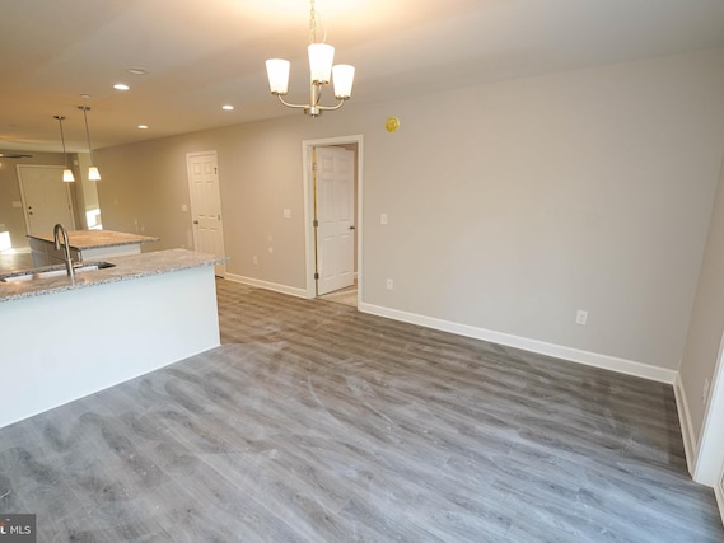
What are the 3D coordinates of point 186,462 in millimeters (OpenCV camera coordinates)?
(-967, 1049, 2041)

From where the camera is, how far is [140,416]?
2451 mm

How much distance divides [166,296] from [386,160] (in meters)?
2.57

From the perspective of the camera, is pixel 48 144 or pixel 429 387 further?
pixel 48 144

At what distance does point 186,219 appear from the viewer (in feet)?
21.6

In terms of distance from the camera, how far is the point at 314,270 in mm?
5125

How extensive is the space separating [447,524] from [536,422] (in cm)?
108

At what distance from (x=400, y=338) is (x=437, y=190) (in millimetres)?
1553

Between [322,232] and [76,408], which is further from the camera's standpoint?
[322,232]

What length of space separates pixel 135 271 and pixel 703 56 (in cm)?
429

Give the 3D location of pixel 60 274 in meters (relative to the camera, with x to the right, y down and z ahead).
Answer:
(-2.46, 0.02, 3.00)

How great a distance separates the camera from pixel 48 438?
2228mm

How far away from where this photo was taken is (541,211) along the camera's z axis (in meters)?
3.28

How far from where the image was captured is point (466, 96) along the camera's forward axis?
3466 mm

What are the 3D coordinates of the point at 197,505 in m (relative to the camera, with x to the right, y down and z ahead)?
(-0.78, 1.11, 1.76)

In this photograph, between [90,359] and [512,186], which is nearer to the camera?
[90,359]

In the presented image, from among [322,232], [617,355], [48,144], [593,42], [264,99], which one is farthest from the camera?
[48,144]

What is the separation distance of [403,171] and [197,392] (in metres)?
2.85

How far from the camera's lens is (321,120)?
450cm

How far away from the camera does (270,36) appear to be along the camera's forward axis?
2289 mm

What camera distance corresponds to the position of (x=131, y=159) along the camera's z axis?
732cm

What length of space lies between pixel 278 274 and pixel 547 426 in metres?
4.00

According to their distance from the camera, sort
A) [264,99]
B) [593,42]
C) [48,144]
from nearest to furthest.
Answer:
[593,42] → [264,99] → [48,144]
